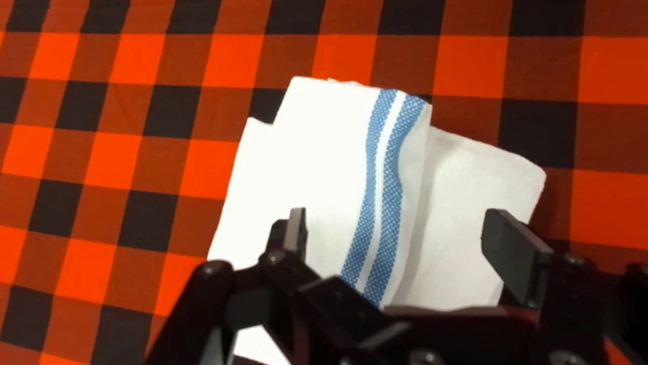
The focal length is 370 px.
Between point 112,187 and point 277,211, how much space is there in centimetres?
14.0

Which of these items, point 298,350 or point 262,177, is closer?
point 298,350

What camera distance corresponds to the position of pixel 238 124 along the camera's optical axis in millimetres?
265

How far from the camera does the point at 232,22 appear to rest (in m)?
0.282

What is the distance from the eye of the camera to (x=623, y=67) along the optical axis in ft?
0.714

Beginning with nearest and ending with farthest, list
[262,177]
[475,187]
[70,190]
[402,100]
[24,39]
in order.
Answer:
1. [402,100]
2. [475,187]
3. [262,177]
4. [70,190]
5. [24,39]

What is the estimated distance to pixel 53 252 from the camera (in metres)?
0.279

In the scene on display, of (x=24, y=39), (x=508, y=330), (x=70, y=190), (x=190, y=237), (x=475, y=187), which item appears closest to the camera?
(x=508, y=330)

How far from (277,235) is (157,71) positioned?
0.213 metres

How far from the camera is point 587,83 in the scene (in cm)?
22.0

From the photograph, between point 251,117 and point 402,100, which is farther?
point 251,117

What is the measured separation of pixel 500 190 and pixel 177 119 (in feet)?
0.735

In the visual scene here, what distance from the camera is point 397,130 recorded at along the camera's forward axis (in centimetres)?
18.7

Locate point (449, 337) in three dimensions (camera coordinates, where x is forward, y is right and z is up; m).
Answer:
(0.088, 0.030, -0.037)

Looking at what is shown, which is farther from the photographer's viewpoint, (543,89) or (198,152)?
(198,152)

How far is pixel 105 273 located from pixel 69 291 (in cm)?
3.2

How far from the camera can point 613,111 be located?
21.5cm

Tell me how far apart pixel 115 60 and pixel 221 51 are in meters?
0.092

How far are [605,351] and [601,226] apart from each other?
6.44 inches

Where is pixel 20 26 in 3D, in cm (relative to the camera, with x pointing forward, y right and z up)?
(32.6, -26.6, 13.7)

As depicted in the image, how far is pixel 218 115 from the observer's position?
0.270 m

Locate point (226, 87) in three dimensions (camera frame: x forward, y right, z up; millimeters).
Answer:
(273, -72, 70)

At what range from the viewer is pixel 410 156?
0.626 ft
